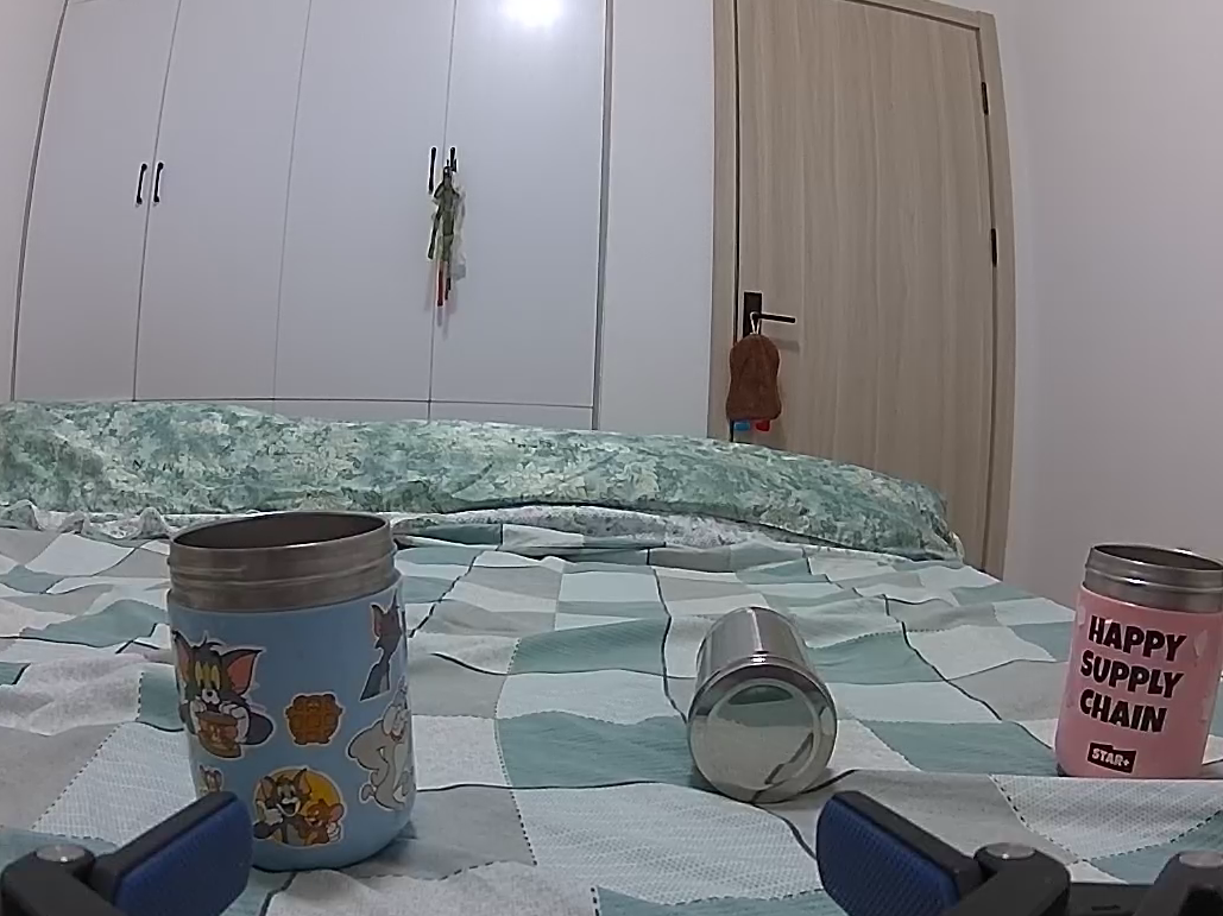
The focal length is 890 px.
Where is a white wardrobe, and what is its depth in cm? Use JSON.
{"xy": [328, 181], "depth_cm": 218.9}
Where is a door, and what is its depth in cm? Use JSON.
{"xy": [863, 264], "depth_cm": 222.9}
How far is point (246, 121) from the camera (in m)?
2.161
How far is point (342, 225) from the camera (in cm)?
220.8
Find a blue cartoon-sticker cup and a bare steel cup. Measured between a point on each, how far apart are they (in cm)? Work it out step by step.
Blue cartoon-sticker cup: pixel (292, 692), depth ~ 26.4 cm
Bare steel cup: pixel (762, 703), depth ~ 35.6 cm
Gap in the image plane ~ 16.8 cm
Depth gap = 35.6 - 26.4 = 9.2 cm
Straight-line distance = sqrt(gap in the image plane**2 + depth gap**2) = sqrt(16.8**2 + 9.2**2) = 19.2 cm
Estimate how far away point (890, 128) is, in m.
2.170
